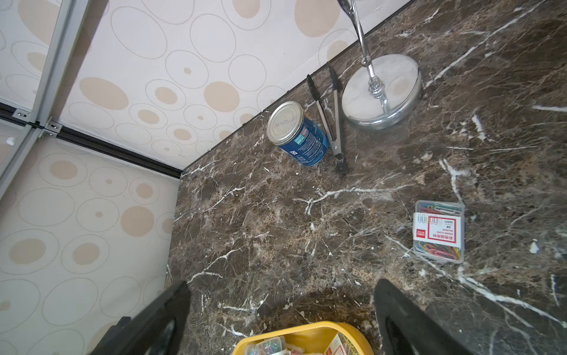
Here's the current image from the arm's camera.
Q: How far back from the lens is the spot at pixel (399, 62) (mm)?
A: 365 millimeters
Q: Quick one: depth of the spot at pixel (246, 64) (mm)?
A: 536 millimeters
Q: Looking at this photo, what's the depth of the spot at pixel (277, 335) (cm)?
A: 30.6 centimeters
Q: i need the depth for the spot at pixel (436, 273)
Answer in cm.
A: 26.4 centimeters
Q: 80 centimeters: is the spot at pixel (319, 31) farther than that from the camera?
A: no
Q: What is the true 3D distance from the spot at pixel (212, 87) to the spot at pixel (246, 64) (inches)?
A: 4.8 inches
